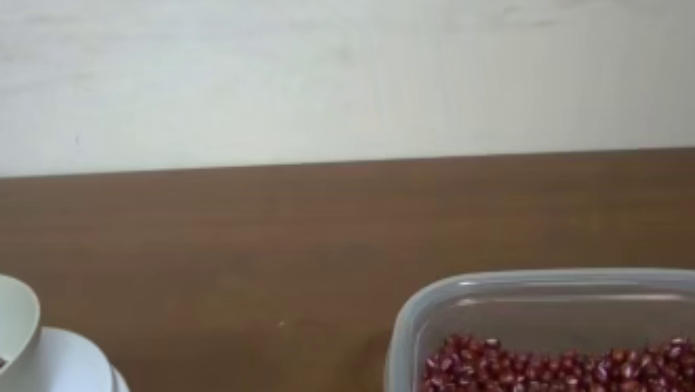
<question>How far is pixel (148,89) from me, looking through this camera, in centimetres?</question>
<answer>62.8 centimetres.</answer>
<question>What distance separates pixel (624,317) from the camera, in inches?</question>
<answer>11.8 inches.</answer>
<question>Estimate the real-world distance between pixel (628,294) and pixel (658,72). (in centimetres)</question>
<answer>33.7 centimetres.</answer>
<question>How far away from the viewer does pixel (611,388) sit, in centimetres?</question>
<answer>28.7 centimetres.</answer>
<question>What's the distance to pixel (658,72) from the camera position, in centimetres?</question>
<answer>57.1 centimetres.</answer>
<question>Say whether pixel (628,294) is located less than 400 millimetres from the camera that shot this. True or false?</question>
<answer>True.</answer>
